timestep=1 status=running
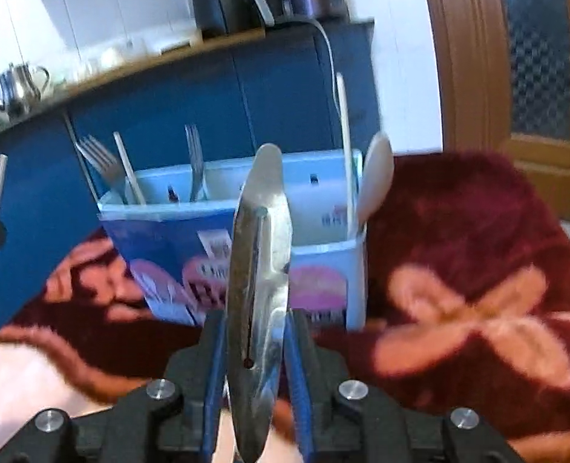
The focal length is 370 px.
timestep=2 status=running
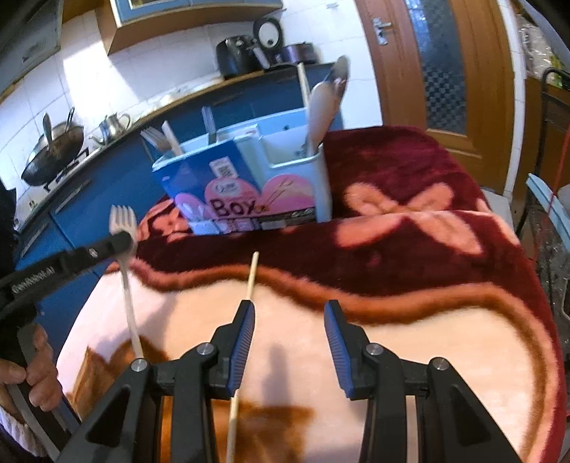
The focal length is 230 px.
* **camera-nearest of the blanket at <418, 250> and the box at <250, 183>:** the blanket
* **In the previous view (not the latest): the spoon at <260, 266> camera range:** 12.5 centimeters
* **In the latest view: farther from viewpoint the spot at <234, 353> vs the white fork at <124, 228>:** the white fork at <124, 228>
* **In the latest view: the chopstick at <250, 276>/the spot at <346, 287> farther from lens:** the chopstick at <250, 276>
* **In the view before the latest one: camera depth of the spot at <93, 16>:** 99.7 centimeters
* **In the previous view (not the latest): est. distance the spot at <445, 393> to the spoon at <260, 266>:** 15.2 centimeters
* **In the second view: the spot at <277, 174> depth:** 20.8 centimeters
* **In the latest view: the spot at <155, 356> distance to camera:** 16.1 centimeters
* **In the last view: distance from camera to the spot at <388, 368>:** 6.5 centimeters
